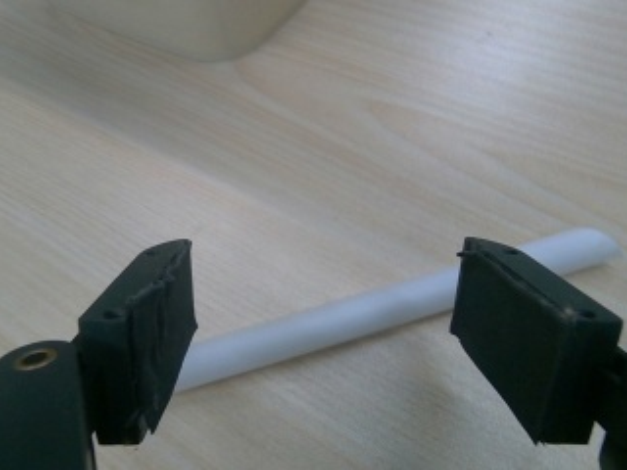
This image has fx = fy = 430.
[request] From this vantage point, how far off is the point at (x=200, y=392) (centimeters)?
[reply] 12.1
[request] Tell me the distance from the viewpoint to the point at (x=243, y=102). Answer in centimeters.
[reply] 17.9
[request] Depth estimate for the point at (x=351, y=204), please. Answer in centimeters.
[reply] 15.2
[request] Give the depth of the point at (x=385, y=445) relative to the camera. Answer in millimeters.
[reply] 115
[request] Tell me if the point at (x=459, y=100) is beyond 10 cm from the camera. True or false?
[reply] true
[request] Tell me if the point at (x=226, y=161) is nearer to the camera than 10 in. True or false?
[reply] true
